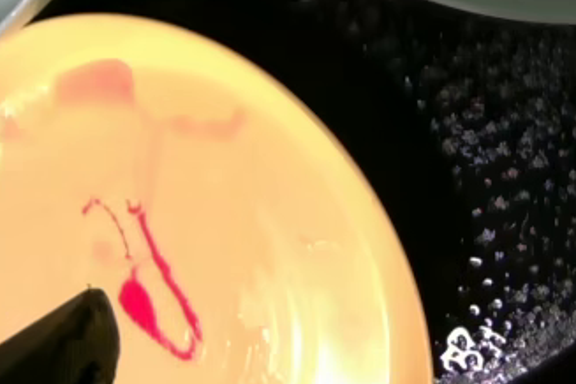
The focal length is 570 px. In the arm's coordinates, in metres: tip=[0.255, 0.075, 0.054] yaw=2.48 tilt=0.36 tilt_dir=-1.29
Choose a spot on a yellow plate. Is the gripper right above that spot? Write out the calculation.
Yellow plate: pixel (132, 210)
Where the gripper would land: (389, 233)
Offset right in the picture ~ -0.082 m
Offset up in the picture ~ -0.009 m, ignoring height (the point only appears above the landing spot because of the viewpoint)
Picture right, in the arm's axes = (cos(yaw), sin(yaw)) = (cos(2.48), sin(2.48)) = (-0.789, 0.614)
Picture up, in the arm's axes = (-sin(yaw), cos(yaw)) = (-0.614, -0.789)
Move = offset right * picture right + offset up * picture up = -0.082 * (-0.789, 0.614) + (-0.009) * (-0.614, -0.789) = (0.070, -0.043) m
Target = tip + move = (0.255, 0.075) + (0.070, -0.043) = (0.325, 0.032) m
Length of the move = sqrt(0.070**2 + (-0.043)**2) = 0.082 m
Lined up (within 0.02 m)? 0.082 >= 0.02, so no
